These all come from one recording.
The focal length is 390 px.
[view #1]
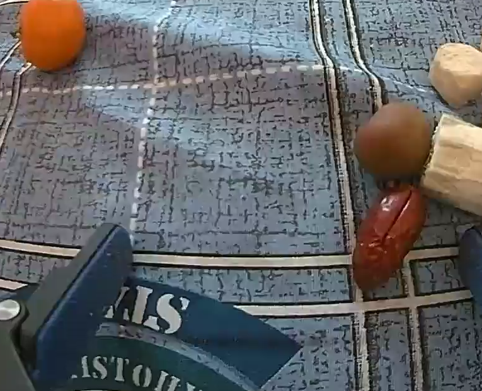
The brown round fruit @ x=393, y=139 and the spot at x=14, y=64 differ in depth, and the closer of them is the brown round fruit @ x=393, y=139.
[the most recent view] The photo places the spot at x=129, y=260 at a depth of 11 centimetres.
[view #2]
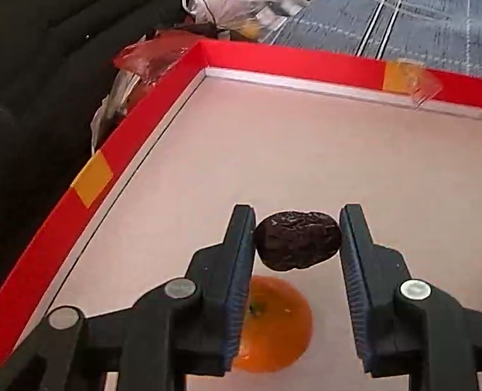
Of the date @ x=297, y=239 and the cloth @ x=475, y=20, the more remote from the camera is the cloth.
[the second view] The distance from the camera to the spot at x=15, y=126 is 66 centimetres.
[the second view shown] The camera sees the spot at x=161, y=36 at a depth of 72 centimetres.
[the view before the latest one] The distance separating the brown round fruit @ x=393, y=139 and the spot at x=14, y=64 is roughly 17 centimetres.
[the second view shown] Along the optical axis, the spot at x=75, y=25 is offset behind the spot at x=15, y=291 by 58 centimetres.
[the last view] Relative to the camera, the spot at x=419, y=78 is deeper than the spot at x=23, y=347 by 13 centimetres.
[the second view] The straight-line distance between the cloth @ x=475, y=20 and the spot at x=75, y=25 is 76 centimetres.
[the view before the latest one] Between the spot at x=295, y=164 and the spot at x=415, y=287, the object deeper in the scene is the spot at x=295, y=164.
